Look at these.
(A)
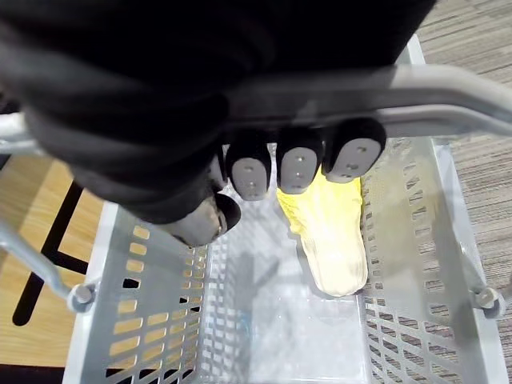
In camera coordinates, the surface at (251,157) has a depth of 3.0 in.
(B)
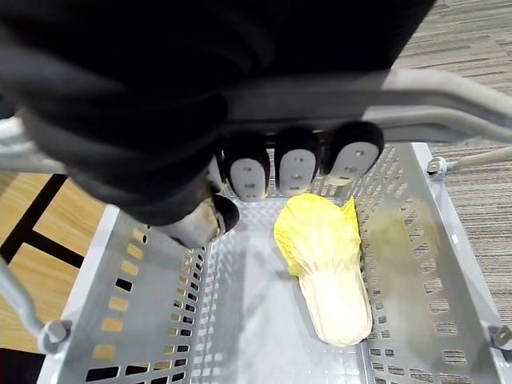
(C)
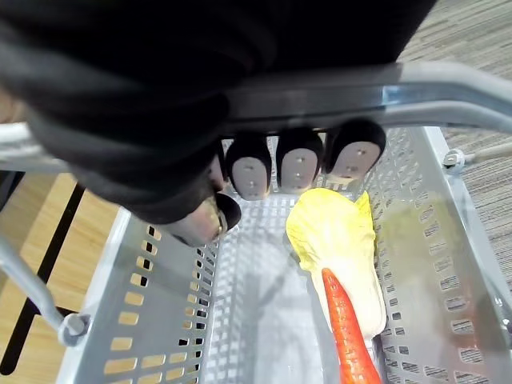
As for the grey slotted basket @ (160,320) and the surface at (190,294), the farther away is the surface at (190,294).
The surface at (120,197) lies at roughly 2.4 in from the camera.
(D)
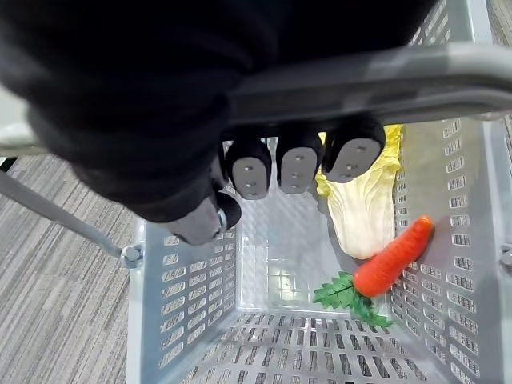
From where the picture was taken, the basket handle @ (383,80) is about 2.1 in away.
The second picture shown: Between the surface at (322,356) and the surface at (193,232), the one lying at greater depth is the surface at (322,356).
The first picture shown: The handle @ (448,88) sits 2.4 in from the camera.
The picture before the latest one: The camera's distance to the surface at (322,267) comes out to 12.9 in.
